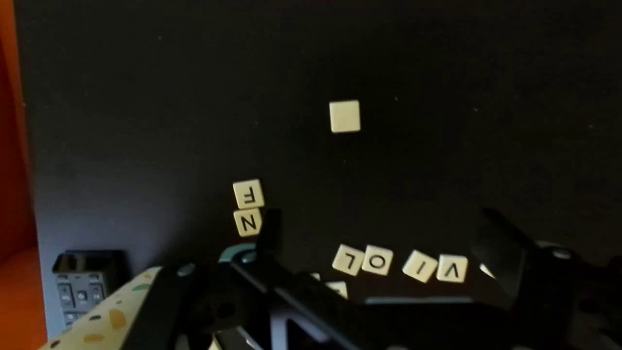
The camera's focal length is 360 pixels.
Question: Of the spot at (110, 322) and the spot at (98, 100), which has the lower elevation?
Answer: The spot at (98, 100).

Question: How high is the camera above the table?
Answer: Around 23.8 cm.

